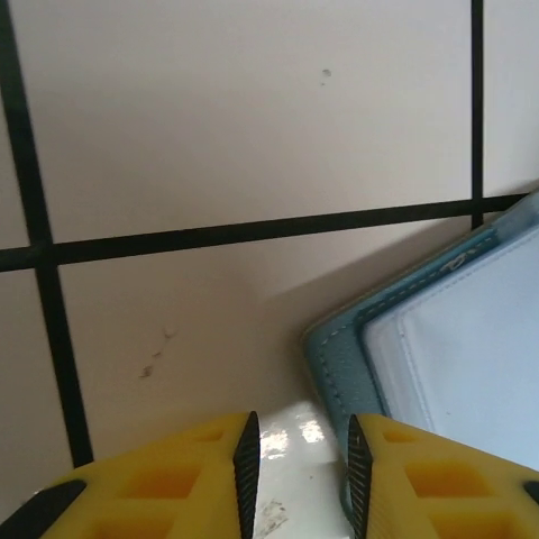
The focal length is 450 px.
The lateral move that lines the hand up with the wallet @ <513, 347> is six centimetres right.
Only counting the approach direction, the wallet @ <513, 347> is forward of the fingertip plane by three centimetres.
